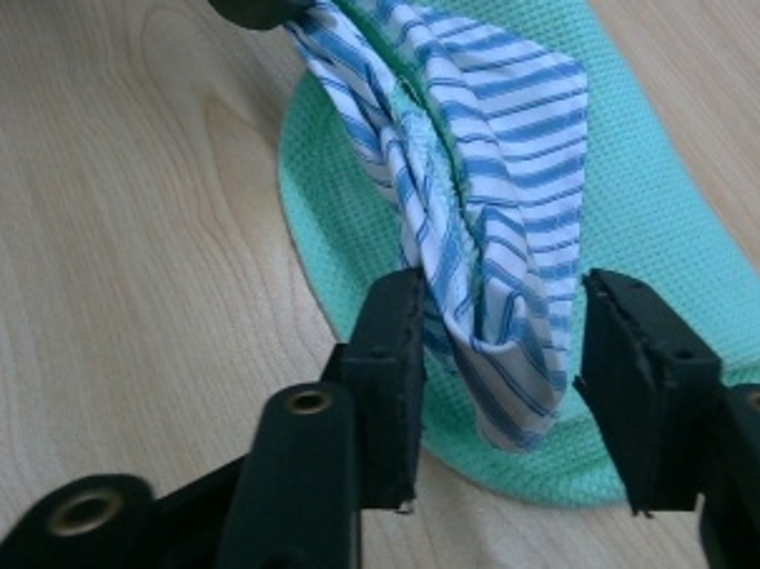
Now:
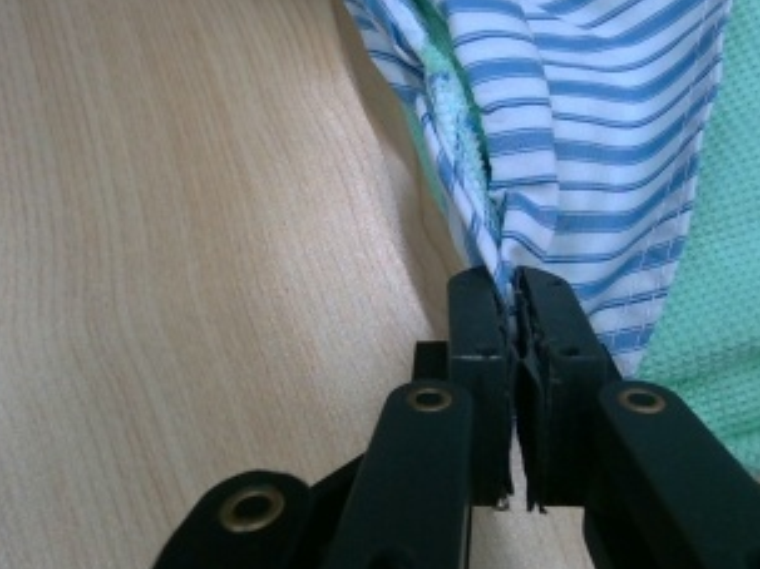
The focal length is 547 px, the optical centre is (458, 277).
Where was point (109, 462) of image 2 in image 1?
out of view
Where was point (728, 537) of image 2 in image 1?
on the gripper
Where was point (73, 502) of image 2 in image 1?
out of view
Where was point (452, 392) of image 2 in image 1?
on the gripper
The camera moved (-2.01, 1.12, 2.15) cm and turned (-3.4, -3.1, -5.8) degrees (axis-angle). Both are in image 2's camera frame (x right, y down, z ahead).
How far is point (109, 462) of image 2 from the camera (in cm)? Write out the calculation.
Match in image 1: out of view, so can't triangulate
Estimated depth ≈ 10.1 cm
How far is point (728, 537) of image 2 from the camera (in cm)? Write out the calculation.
Match in image 1: it moves with the camera, so can't triangulate
Estimated depth ≈ 5.0 cm
